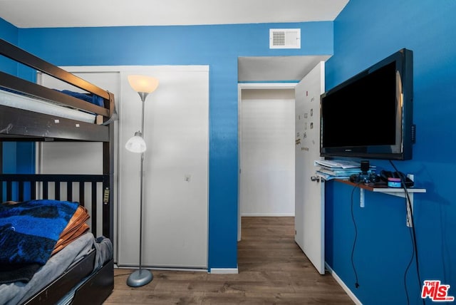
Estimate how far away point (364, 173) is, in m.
1.191
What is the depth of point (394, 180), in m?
1.074
